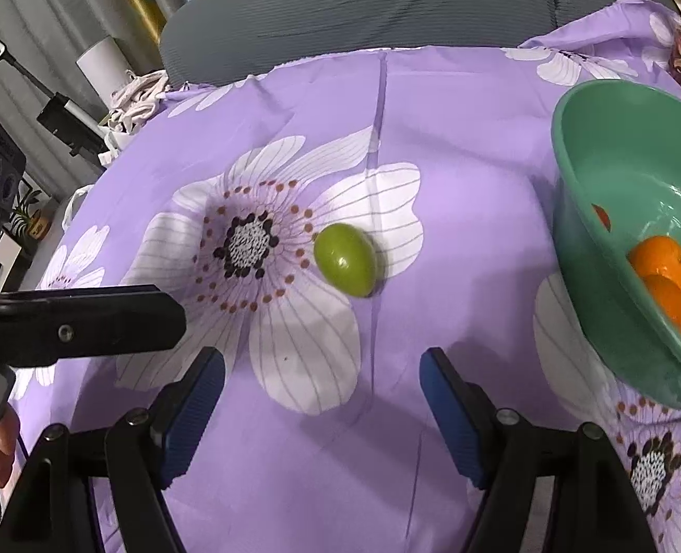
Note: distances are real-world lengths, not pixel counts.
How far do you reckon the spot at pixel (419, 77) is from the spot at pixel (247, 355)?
32.7 centimetres

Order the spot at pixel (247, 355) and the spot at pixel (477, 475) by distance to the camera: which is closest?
The spot at pixel (477, 475)

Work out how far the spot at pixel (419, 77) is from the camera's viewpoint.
30.1 centimetres

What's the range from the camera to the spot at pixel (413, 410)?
13.8 centimetres

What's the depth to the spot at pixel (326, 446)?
14.0 centimetres

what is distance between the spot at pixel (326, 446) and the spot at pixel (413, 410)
4.5 centimetres

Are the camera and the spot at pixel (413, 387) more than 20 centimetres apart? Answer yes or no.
No

